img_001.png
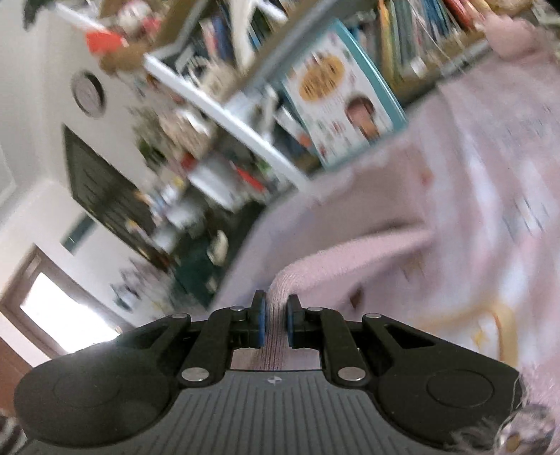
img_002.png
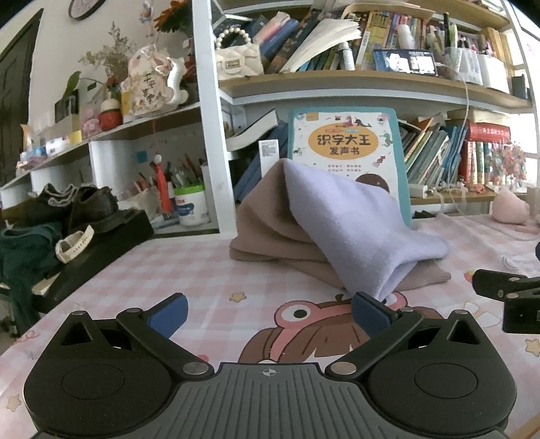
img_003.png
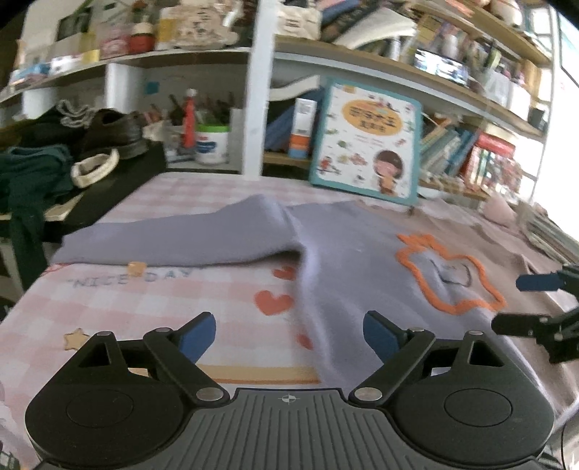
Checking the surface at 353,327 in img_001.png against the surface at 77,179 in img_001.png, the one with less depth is the surface at 353,327 in img_001.png.
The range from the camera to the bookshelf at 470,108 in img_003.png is 62.0cm.
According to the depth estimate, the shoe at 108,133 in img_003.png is 41.4cm from the camera.
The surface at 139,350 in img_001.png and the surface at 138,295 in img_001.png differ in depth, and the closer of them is the surface at 139,350 in img_001.png.
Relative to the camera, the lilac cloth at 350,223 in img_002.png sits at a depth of 26.0cm.
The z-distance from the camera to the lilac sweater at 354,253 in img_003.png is 31.2cm.
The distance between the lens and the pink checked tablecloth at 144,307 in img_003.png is 20.8cm.
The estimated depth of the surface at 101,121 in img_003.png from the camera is 41.4cm.
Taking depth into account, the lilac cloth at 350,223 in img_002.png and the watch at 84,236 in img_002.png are 47.7cm apart.
